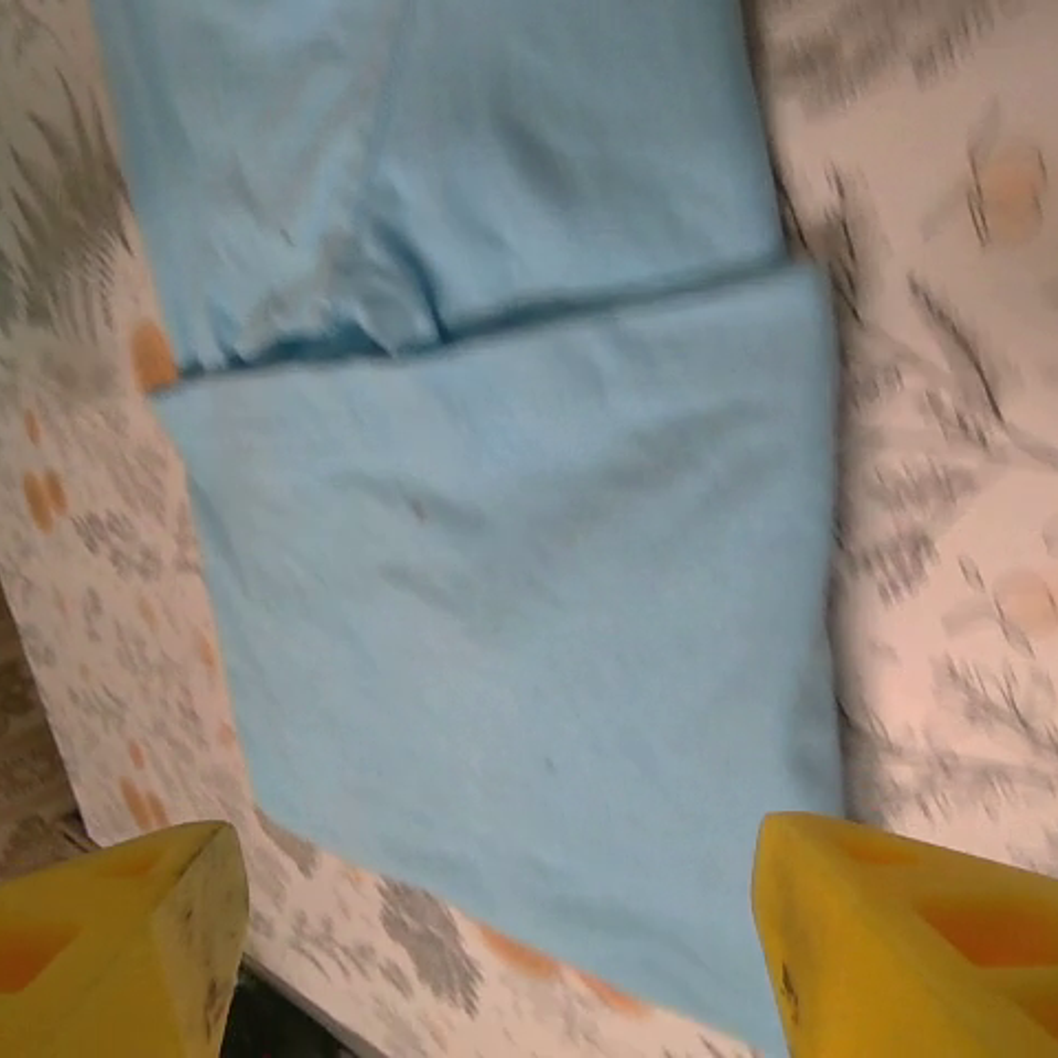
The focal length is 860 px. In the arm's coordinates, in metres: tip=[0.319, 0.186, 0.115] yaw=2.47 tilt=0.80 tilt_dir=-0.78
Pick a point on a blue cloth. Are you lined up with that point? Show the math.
Blue cloth: pixel (505, 430)
Going straight down, the gripper lands at: (886, 575)
Gap right in the image ≈ -0.086 m
Gap up in the image ≈ 0.016 m
Image right, in the arm's axes = (cos(yaw), sin(yaw)) = (cos(2.47), sin(2.47)) = (-0.783, 0.622)
Image up, in the arm's axes = (-sin(yaw), cos(yaw)) = (-0.622, -0.783)
Move = gap right × image right + gap up × image up = -0.086 × (-0.783, 0.622) + 0.016 × (-0.622, -0.783) = (0.057, -0.066) m
New position = tip + move = (0.319, 0.186) + (0.057, -0.066) = (0.376, 0.120) m
Length of the move = √(0.057² + (-0.066)²) = 0.087 m
Lined up (within 0.02 m)? 0.087 ≥ 0.02, so no
